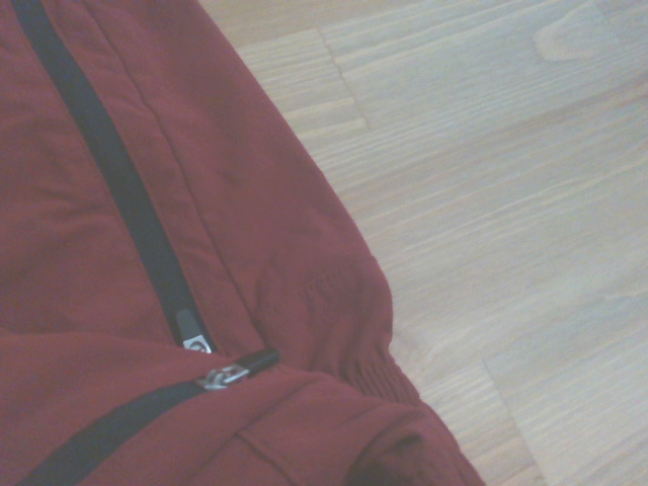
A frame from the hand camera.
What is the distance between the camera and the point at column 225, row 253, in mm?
208
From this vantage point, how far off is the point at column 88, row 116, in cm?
21.5
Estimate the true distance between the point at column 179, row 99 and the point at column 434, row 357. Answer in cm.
13.1
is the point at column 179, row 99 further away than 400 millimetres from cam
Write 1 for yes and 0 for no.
0
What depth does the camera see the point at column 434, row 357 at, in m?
0.215
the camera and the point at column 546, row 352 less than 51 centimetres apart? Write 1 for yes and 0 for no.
1
